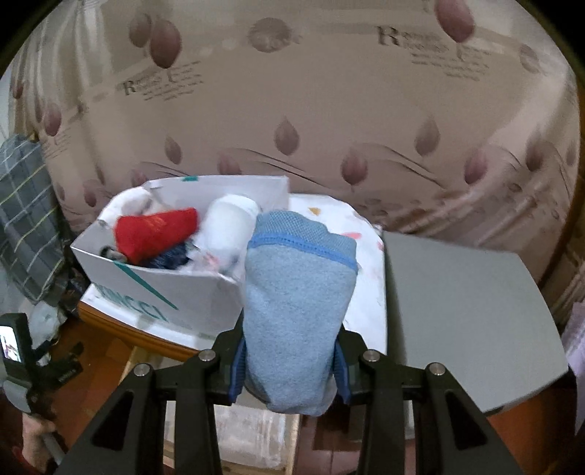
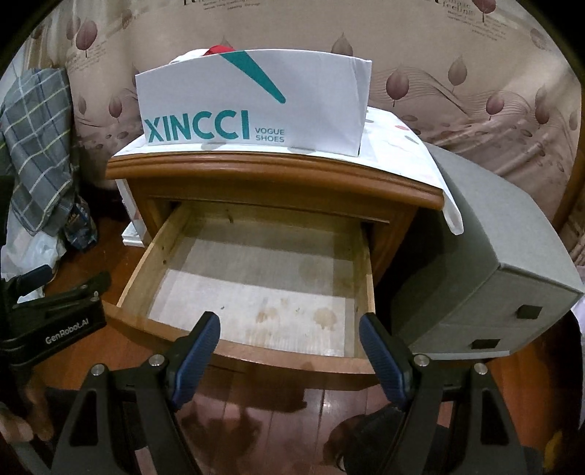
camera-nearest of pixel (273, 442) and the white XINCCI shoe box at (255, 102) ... the white XINCCI shoe box at (255, 102)
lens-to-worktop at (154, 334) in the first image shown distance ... 9.8 inches
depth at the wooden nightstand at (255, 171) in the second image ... 8.9 inches
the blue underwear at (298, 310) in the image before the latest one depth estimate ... 3.4 inches
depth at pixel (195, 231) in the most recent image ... 17.9 inches
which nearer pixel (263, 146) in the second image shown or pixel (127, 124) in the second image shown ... pixel (263, 146) in the second image shown
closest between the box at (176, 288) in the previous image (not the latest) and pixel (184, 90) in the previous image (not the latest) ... the box at (176, 288) in the previous image (not the latest)
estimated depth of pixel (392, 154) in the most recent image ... 9.7 inches
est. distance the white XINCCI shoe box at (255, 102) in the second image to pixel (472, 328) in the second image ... 19.5 inches
